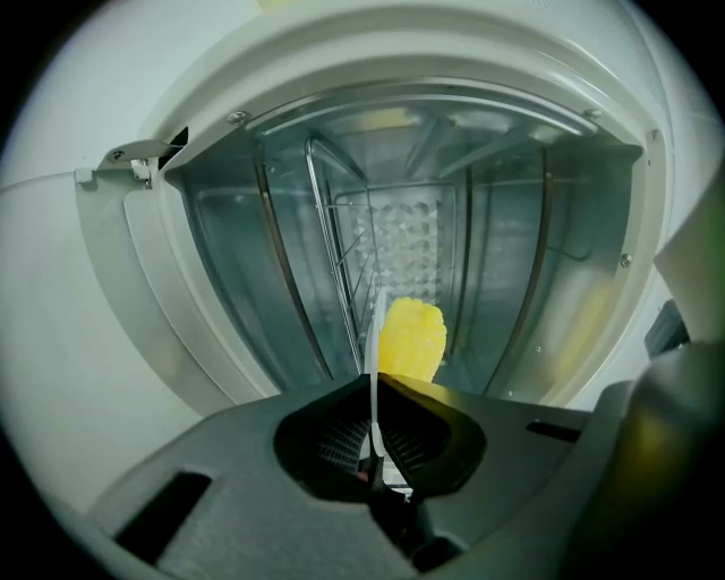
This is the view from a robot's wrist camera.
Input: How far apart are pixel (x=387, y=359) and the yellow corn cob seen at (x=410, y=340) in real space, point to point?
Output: 2.1 cm
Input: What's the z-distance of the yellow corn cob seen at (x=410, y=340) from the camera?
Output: 11.5 cm
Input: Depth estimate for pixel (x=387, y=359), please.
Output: 11.3 cm
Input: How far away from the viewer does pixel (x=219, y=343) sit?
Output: 8.7 cm
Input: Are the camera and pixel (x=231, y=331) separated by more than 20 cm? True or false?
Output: false
